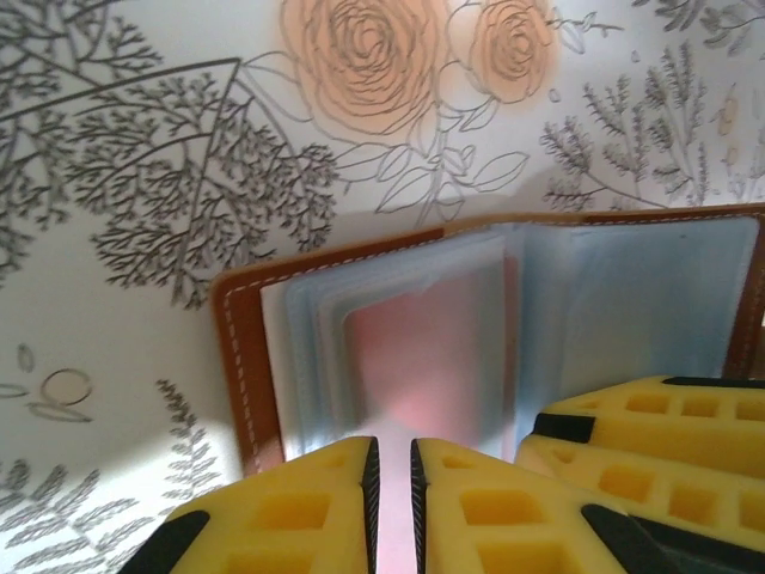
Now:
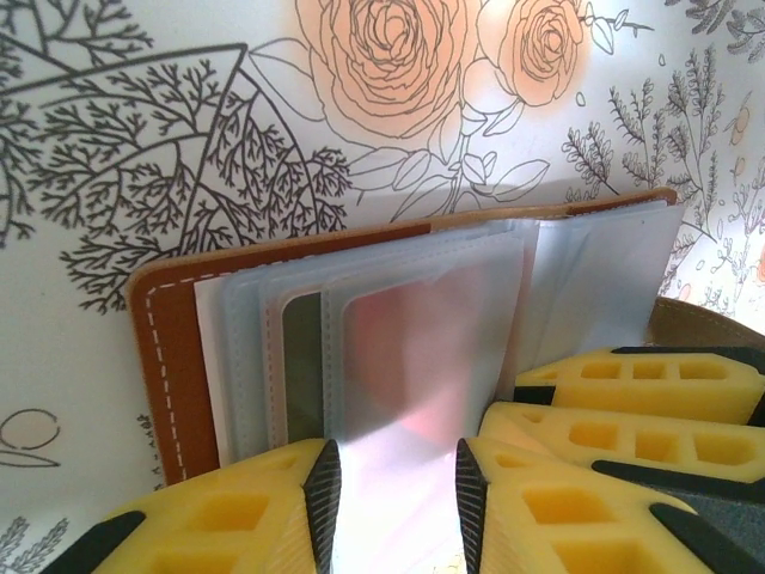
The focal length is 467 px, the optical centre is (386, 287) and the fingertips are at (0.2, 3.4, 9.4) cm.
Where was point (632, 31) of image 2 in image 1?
[601, 32]
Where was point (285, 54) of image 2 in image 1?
[274, 65]
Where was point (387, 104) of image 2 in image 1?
[368, 105]
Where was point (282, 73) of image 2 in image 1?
[272, 81]
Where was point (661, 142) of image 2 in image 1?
[643, 134]
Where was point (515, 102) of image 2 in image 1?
[489, 100]
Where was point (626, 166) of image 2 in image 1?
[608, 157]
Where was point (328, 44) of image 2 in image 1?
[311, 56]
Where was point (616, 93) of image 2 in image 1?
[590, 89]
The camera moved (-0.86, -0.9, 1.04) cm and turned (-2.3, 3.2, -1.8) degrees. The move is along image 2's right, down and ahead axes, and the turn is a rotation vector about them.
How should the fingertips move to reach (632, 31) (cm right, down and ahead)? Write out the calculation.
Match in image 1: (601, 32)
Lens distortion: small
Without the rotation = (601, 32) rotated by (2.3, -3.2, 1.8) degrees = (583, 20)
Parallax in x = 583 − 632 = -49 px
Pixels from centre = 583 − 386 = 197 px
Depth = (focal length × move right − pixels from centre × move ahead) / parallax = (467 × (-0.86) − 197 × 1.04) / (-49) = (-401.62 − 204.88) / (-49) = -606.5 / (-49) = 12.4 cm
Right of the camera = (x − centre x) × depth / focal length = (632 − 386) × 12.4 / 467 = 6.5 cm
Down from the camera = (y − centre y) × depth / focal length = (31 − 287) × 12.4 / 467 = -6.8 cm
Offset = (right, down, depth) − fingertips = (6.5, -6.8, 12.4) − (0.2, 3.4, 9.4) = (6.3, -10.2, 3.0) cm
Between the fingers? no
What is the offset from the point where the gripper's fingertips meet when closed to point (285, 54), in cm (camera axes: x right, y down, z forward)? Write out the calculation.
Match in image 1: (274, 65)
Lens distortion: small
Without the rotation = (274, 65) rotated by (2.3, -3.2, 1.8) degrees = (251, 34)
Parallax in x = 251 − 285 = -34 px
Pixels from centre = 251 − 386 = -135 px
Depth = (focal length × move right − pixels from centre × move ahead) / parallax = (467 × (-0.86) − (-135) × 1.04) / (-34) = (-401.62 − (-140.4)) / (-34) = -261.22 / (-34) = 7.7 cm
Right of the camera = (x − centre x) × depth / focal length = (285 − 386) × 7.7 / 467 = -1.7 cm
Down from the camera = (y − centre y) × depth / focal length = (54 − 287) × 7.7 / 467 = -3.8 cm
Offset = (right, down, depth) − fingertips = (-1.7, -3.8, 7.7) − (0.2, 3.4, 9.4) = (-1.9, -7.2, -1.7) cm
Between the fingers? no
